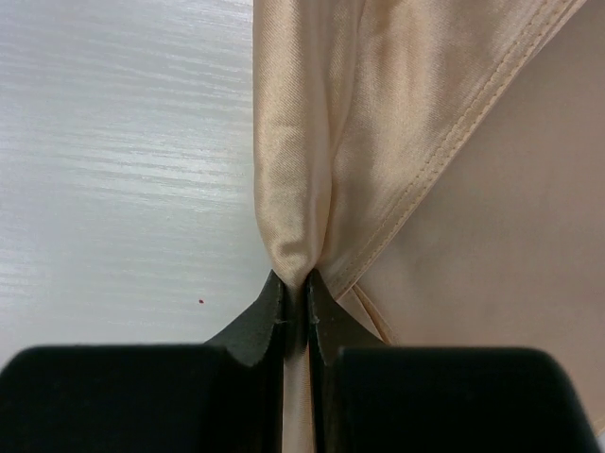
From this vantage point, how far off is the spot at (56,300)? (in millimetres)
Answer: approx. 158 mm
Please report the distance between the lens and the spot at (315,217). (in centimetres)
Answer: approx. 14.2 cm
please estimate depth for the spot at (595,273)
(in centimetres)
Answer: approx. 15.6 cm
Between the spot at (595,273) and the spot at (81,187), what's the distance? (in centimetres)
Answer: approx. 21.5 cm
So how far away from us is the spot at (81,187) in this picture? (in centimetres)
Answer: approx. 14.3 cm
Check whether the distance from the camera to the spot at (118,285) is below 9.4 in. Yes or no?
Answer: yes
